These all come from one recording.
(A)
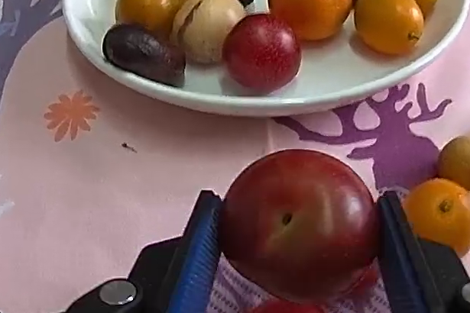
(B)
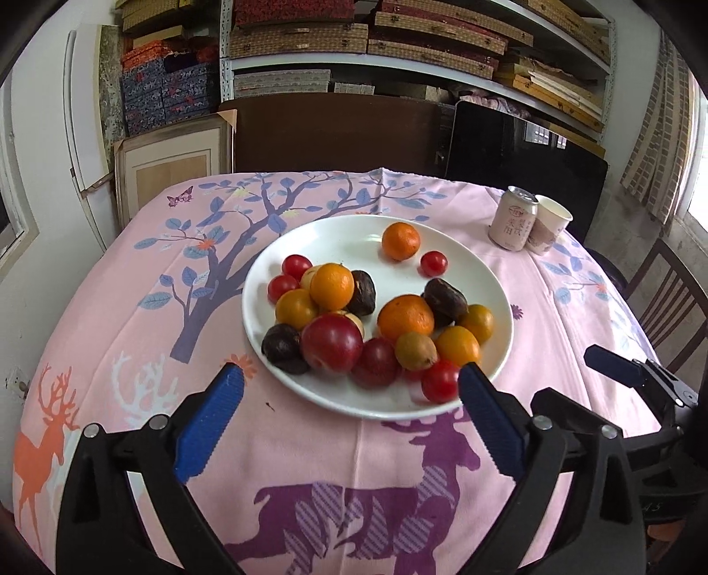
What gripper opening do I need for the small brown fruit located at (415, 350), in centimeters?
~2.6 centimeters

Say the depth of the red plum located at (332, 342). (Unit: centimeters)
~16.3 centimeters

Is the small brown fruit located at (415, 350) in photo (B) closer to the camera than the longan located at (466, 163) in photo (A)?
Yep

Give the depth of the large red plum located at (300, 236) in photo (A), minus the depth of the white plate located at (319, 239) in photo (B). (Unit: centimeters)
-21.2 centimeters

